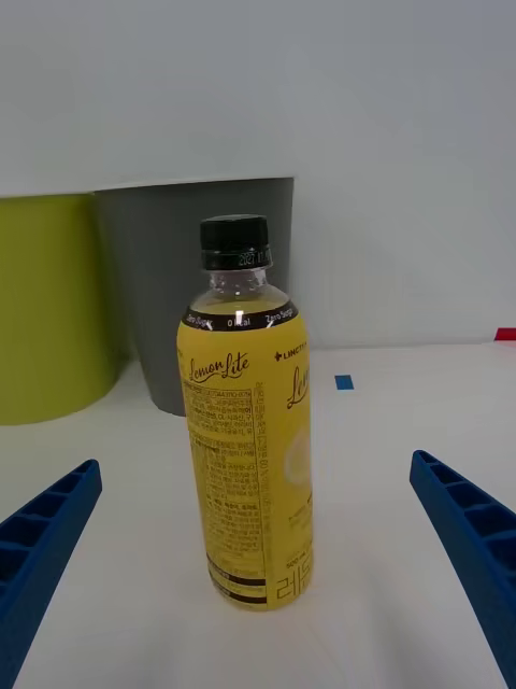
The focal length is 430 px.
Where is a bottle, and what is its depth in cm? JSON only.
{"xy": [244, 371], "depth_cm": 17.6}
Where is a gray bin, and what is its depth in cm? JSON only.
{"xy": [155, 248], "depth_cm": 35.8}
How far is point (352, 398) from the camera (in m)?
0.451
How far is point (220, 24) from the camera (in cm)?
45.5
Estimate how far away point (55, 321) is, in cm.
41.8
